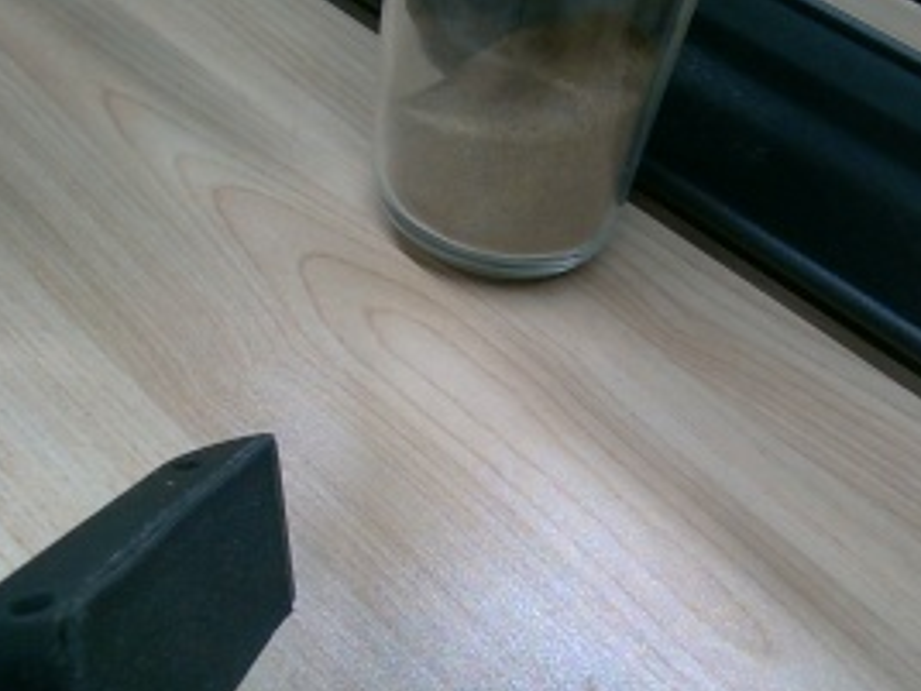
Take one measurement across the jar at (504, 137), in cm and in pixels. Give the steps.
Physical span: about 5.7 cm
Edges: (379, 137), (644, 137)
Span in the image = 644 - 379 = 265 px
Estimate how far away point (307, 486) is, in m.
0.128
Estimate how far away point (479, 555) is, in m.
0.128
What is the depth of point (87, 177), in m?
0.163
